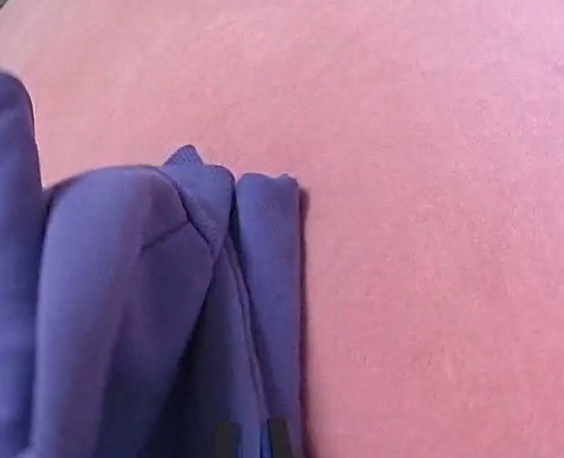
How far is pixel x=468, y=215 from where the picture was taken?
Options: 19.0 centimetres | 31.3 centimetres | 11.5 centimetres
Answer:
19.0 centimetres
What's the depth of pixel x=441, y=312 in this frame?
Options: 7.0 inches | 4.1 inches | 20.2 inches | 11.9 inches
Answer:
7.0 inches
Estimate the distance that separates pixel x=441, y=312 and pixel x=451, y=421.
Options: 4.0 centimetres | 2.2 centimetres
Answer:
4.0 centimetres
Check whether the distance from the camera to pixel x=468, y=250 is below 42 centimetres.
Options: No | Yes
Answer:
Yes
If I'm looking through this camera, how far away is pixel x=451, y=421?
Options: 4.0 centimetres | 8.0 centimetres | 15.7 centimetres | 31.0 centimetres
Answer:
15.7 centimetres
